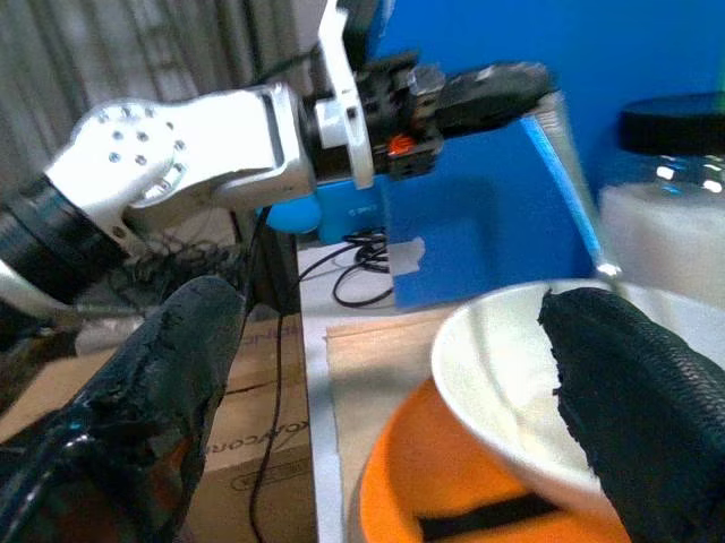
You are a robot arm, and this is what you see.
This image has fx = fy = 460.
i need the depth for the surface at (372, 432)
289mm.
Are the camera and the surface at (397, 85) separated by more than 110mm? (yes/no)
yes
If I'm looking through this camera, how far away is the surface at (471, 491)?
236mm.
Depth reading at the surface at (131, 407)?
60mm.
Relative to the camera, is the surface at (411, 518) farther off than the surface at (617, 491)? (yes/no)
yes
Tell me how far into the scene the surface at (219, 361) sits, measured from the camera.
Somewhere near 84mm.
